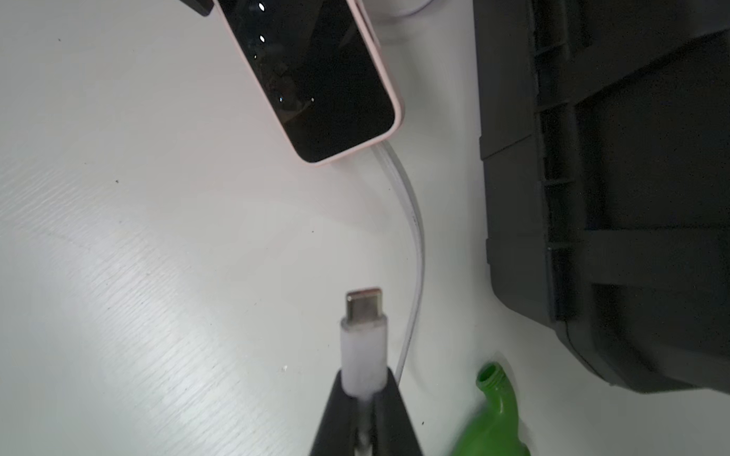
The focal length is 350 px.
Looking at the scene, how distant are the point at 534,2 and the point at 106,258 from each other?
0.281m

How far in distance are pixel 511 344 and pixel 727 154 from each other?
7.20 inches

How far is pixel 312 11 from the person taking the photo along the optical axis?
6.56 inches

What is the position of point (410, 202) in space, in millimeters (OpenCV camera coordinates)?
(32, -18, 253)

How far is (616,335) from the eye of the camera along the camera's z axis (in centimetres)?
14.3

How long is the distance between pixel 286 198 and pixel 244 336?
87 millimetres

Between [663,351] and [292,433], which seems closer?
[663,351]

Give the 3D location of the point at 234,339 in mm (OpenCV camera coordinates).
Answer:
(-84, 65, 233)

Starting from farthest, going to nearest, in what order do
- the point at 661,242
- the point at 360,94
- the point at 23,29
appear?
the point at 23,29
the point at 360,94
the point at 661,242

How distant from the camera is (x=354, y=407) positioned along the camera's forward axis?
0.083 metres

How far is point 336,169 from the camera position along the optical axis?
0.247m

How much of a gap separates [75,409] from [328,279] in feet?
0.541

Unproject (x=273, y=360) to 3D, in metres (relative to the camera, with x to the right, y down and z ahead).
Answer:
(-0.059, 0.077, 0.236)

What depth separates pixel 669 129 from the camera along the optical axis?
115 millimetres

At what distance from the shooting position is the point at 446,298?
25.3 cm

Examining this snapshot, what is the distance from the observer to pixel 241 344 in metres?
0.234

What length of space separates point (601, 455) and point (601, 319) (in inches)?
6.96

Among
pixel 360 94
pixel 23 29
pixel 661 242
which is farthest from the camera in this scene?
pixel 23 29

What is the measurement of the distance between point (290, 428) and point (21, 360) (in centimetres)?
16.6

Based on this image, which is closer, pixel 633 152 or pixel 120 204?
pixel 633 152

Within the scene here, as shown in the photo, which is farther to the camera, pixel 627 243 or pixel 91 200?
pixel 91 200

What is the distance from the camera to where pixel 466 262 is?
256 mm

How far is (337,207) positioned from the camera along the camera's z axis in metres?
0.246
